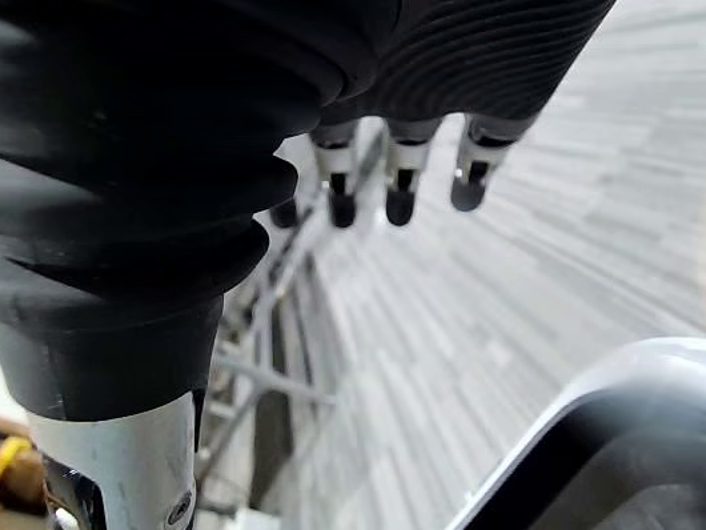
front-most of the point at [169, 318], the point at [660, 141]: The point at [169, 318].
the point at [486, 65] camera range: 75 mm.
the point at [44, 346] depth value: 52 mm.
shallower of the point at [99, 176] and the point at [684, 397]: The point at [99, 176].
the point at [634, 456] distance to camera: 150 mm.
